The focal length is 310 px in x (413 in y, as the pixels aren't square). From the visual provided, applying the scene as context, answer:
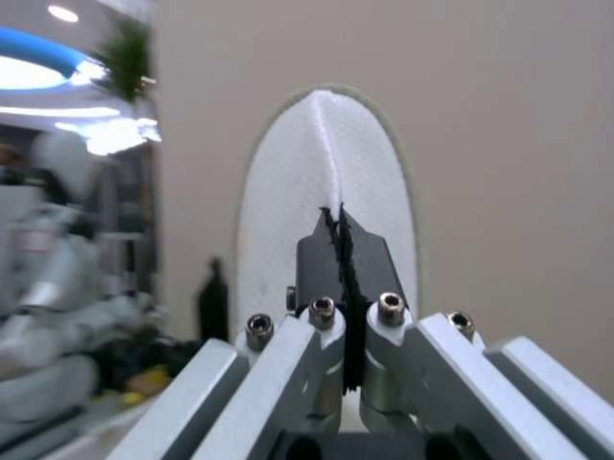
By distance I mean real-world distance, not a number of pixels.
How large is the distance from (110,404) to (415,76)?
4.819 ft

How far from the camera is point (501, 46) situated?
0.948 meters

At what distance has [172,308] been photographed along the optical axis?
2.106m

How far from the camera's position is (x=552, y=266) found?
0.913m

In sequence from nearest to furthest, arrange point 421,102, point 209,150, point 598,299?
point 598,299, point 421,102, point 209,150

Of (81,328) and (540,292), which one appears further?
(81,328)

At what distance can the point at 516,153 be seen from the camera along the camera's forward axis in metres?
0.945

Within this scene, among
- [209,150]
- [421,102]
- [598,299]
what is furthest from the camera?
[209,150]

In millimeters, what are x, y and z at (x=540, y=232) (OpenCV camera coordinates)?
(691, 5, 923)

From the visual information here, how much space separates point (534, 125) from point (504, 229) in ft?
0.796

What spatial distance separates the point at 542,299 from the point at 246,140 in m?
1.282

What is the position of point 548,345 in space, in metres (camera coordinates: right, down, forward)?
(0.717, 0.258, 0.927)

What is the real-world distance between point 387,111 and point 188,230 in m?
1.343

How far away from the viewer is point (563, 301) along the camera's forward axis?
90.2 cm

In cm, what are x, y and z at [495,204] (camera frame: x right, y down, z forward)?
(59.3, -6.2, 98.7)

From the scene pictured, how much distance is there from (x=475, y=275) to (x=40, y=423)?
1.476 metres

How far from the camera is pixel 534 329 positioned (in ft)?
3.101

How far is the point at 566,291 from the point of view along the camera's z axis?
35.29 inches

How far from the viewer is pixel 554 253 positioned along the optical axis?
2.976 ft

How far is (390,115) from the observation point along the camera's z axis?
1.155 metres

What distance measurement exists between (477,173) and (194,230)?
5.044ft

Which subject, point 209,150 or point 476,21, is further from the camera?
point 209,150

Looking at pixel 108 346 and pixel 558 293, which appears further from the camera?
pixel 108 346
